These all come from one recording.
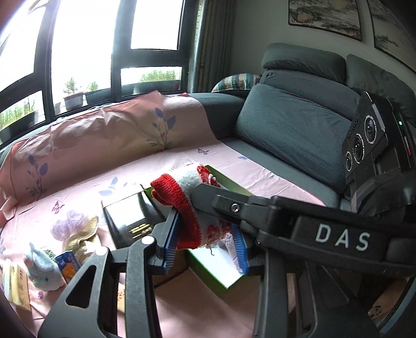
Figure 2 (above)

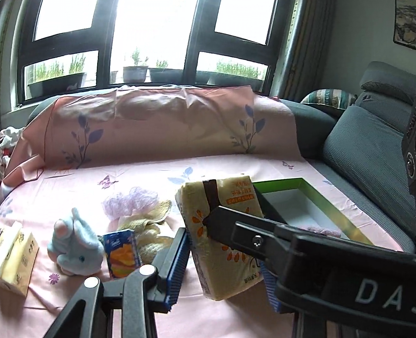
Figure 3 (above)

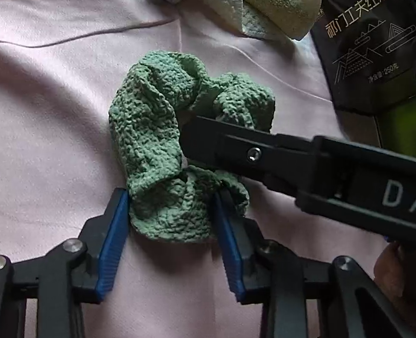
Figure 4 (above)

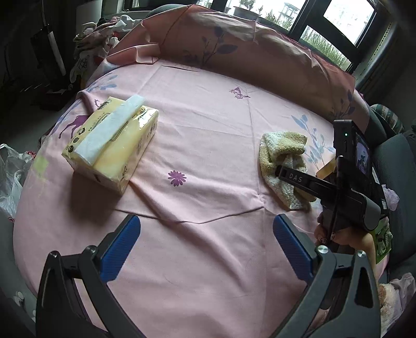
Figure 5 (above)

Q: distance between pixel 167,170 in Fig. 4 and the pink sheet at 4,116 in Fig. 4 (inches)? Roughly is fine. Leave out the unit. 3
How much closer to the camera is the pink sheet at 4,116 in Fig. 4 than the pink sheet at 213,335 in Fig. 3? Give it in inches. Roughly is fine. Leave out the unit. 4
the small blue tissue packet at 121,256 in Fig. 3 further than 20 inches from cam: No.
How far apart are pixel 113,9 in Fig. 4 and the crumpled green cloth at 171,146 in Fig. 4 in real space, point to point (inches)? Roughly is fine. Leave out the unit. 4
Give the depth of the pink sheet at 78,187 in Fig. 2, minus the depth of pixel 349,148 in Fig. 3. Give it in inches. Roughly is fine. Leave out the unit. -11
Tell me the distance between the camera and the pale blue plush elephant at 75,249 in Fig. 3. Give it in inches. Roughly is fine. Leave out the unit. 9
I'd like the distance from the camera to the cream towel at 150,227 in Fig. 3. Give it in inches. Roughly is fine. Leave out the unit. 12
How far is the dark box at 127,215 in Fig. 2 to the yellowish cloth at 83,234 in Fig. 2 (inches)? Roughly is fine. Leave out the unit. 7
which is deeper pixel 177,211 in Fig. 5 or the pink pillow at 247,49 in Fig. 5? pink pillow at 247,49 in Fig. 5
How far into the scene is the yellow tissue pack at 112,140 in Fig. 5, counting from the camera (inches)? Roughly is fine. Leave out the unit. 6
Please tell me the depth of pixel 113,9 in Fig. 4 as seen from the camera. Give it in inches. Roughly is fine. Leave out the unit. 5
